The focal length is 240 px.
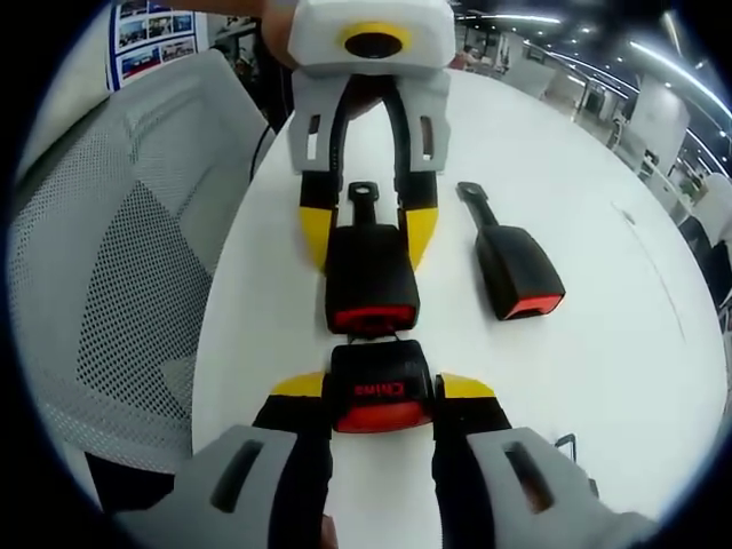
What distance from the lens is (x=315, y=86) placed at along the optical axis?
10.1cm

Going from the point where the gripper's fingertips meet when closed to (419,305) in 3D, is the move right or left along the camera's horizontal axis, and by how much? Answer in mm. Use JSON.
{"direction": "right", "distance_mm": 21}

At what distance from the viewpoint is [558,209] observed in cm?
24.0

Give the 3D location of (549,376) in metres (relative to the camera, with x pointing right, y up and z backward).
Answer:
(0.124, -0.071, -0.127)

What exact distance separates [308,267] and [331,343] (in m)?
0.06

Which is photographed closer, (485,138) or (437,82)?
(437,82)

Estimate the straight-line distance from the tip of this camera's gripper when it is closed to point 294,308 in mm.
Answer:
74

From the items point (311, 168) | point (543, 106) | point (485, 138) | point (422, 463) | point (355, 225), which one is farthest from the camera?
point (543, 106)

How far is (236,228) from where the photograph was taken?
0.20m

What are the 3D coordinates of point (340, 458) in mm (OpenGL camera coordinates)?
(-17, -96, -101)

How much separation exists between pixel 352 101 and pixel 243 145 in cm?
25.7

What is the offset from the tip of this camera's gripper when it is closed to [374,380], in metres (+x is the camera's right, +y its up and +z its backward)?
(-0.003, 0.013, 0.019)

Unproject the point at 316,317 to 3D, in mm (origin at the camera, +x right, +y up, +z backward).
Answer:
(-36, -27, -151)

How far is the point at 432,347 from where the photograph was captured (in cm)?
14.2

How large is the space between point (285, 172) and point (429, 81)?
7.92 inches

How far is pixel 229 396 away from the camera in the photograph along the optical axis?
115mm

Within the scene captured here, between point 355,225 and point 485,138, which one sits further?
point 485,138

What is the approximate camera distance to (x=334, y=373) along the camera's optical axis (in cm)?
11.3

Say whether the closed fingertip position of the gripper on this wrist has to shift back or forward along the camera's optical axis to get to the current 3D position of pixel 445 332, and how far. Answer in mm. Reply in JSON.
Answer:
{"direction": "forward", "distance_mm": 23}

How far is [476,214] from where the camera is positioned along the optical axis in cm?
20.6

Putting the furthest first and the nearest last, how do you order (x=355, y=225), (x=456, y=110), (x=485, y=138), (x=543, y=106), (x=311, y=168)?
(x=543, y=106) > (x=456, y=110) > (x=485, y=138) > (x=355, y=225) > (x=311, y=168)

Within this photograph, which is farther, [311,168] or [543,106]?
[543,106]

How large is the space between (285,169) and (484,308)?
0.836 ft

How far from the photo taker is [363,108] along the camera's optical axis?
0.14m

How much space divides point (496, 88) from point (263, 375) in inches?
43.76

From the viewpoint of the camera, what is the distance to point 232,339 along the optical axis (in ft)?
0.45

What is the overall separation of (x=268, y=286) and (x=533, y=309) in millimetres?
187
